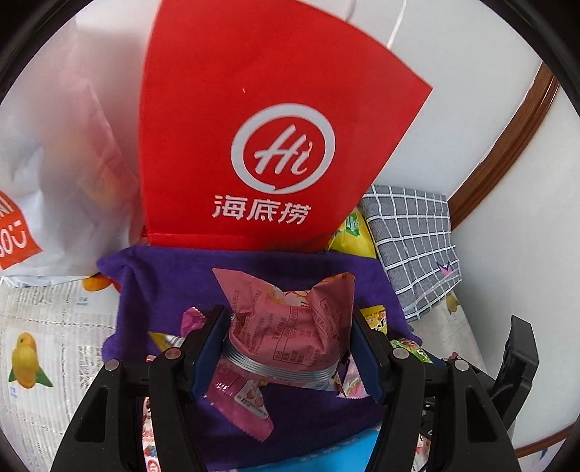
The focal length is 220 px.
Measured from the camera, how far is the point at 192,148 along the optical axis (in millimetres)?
136

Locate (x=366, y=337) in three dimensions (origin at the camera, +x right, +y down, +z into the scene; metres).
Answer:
(0.033, 0.035, 0.081)

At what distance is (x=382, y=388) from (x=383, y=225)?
0.974 feet

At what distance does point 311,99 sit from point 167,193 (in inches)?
5.24

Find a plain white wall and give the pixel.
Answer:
(490, 48)

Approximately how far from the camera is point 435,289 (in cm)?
33.8

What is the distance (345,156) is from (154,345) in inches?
9.63

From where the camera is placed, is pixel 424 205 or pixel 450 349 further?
pixel 424 205

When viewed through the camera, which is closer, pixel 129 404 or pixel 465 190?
pixel 129 404

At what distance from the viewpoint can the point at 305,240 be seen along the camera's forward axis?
263mm

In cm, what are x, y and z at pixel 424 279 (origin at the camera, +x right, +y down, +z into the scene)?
(24.4, 4.8, 33.6)

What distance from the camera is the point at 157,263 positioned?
0.653ft

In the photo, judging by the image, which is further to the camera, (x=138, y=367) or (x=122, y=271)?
(x=122, y=271)

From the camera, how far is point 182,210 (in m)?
0.18

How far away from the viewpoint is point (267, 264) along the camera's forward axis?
250 mm

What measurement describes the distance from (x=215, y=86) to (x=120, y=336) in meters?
0.20

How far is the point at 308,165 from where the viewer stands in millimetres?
176

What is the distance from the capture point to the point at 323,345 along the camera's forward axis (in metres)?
0.09
